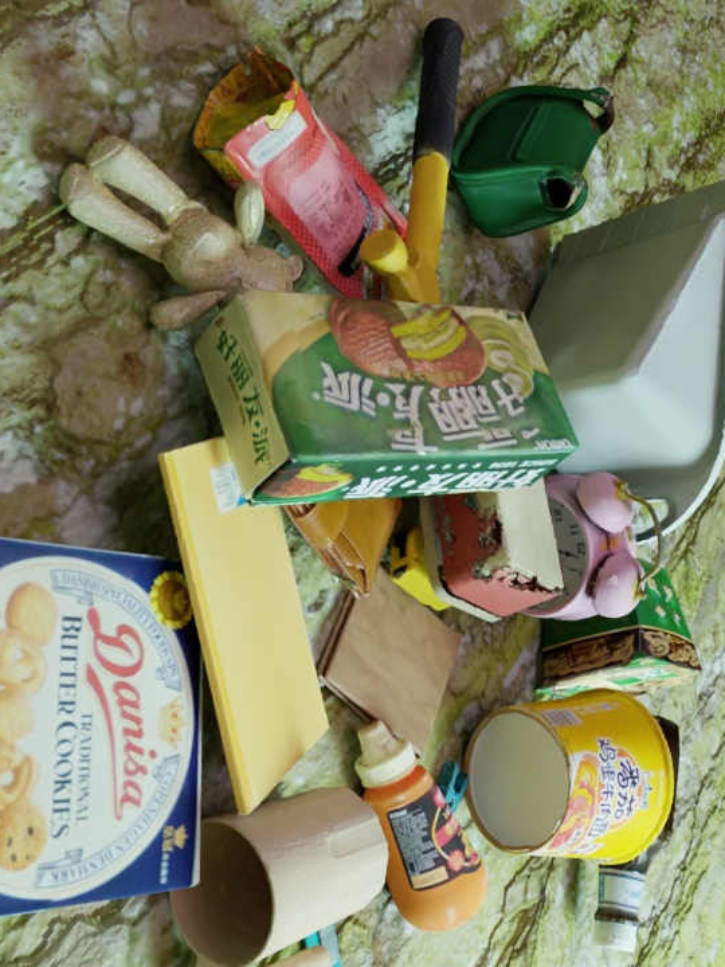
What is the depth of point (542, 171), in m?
0.972
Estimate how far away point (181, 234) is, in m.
0.699
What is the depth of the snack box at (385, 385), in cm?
78.9
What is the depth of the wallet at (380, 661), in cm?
87.5
